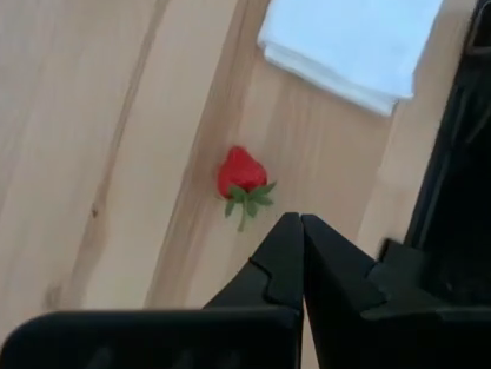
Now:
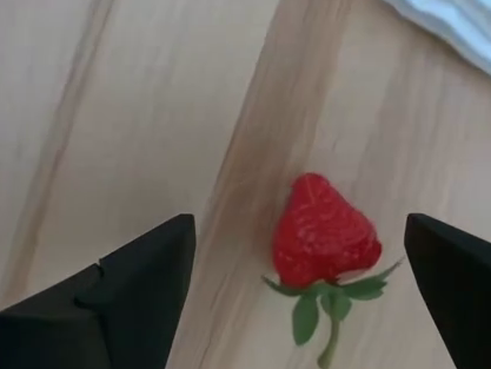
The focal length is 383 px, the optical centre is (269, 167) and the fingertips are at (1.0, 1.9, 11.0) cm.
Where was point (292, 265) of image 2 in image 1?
[227, 185]
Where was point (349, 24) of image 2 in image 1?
[253, 74]
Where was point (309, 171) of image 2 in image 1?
[237, 145]
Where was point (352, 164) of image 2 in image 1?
[261, 141]
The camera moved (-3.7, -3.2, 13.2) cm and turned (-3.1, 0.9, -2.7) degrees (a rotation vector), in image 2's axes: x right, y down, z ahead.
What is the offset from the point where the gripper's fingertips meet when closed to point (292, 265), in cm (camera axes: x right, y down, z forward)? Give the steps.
In image 1: (227, 185)
Lens distortion: small
With the camera's turn undone = (227, 185) rotated by (3.1, -0.9, 2.7) degrees = (221, 162)
Shift in y = 162 - 265 = -103 px
Pixels from centre = 162 - 167 = -5 px
Depth = (focal length * move down - pixels from centre * move ahead) / shift = (383 * (-3.2) - (-5) * 13.2) / (-103) = (-1225.6 - (-66)) / (-103) = -1159.6 / (-103) = 11.3 cm
Right of the camera = (x - centre x) * depth / focal length = (292 - 269) * 11.3 / 383 = 0.7 cm
Down from the camera = (y - centre y) * depth / focal length = (265 - 167) * 11.3 / 383 = 2.9 cm
From the fingertips = (right, down, depth) - fingertips = (0.7, 2.9, 11.3) - (1.0, 1.9, 11.0) = (-0.3, 1.0, 0.3) cm
Between the fingers? maybe
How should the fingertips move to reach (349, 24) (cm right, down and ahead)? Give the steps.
In image 1: (253, 74)
Lens distortion: small
With the camera's turn undone = (253, 74) rotated by (3.1, -0.9, 2.7) degrees = (252, 51)
Shift in x = 252 - 349 = -97 px
Pixels from centre = 252 - 269 = -17 px
Depth = (focal length * move right - pixels from centre * move ahead) / shift = (383 * (-3.7) - (-17) * 13.2) / (-97) = (-1417.1 - (-224.4)) / (-97) = -1192.7 / (-97) = 12.3 cm
Right of the camera = (x - centre x) * depth / focal length = (349 - 269) * 12.3 / 383 = 2.6 cm
Down from the camera = (y - centre y) * depth / focal length = (24 - 167) * 12.3 / 383 = -4.6 cm
From the fingertips = (right, down, depth) - fingertips = (2.6, -4.6, 12.3) - (1.0, 1.9, 11.0) = (1.6, -6.5, 1.3) cm
Between the fingers? no
